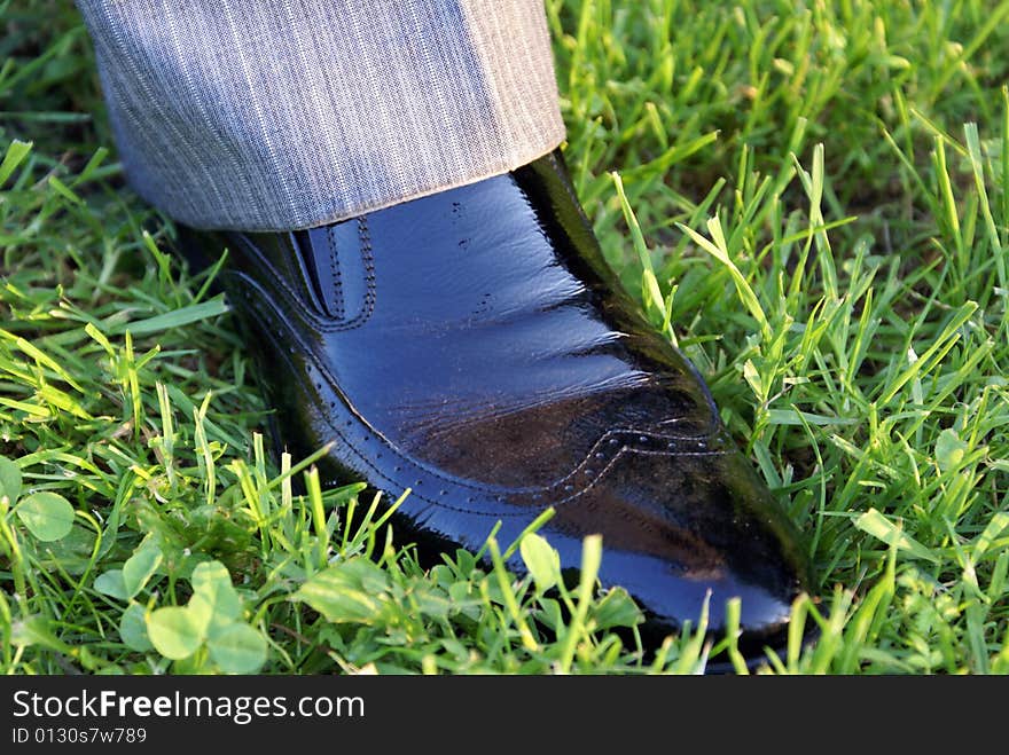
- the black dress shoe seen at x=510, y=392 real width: 3.7 inches.
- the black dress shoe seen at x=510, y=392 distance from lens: 18.0 inches.
